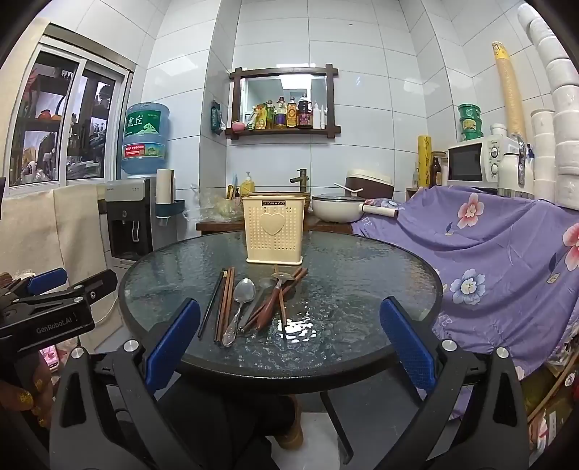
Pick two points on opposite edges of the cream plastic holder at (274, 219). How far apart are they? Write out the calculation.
True size ≈ 13.3 cm
Edges: (245, 229), (302, 230)
Size in pixels = √((302 − 245)² + (230 − 229)²) = 57 px
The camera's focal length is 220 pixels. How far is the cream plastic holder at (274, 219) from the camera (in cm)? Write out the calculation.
Depth = focal length × true size ÷ size in pixels = 220 × 13.3 ÷ 57 = 51.3 cm
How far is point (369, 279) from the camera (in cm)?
43.7
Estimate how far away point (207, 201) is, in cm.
113.2
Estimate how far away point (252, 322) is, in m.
0.28
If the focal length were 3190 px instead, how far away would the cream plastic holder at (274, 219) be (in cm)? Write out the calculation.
Depth = focal length × true size ÷ size in pixels = 3190 × 13.3 ÷ 57 = 744.3 cm
